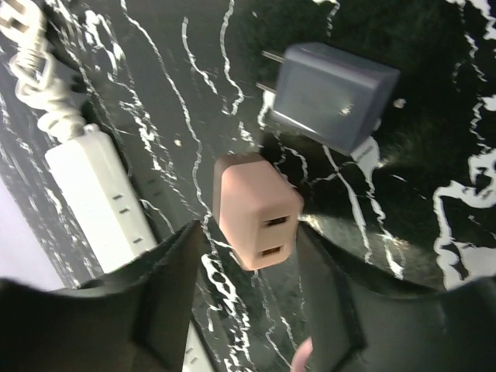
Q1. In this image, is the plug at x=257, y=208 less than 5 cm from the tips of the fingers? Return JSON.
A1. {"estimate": true}

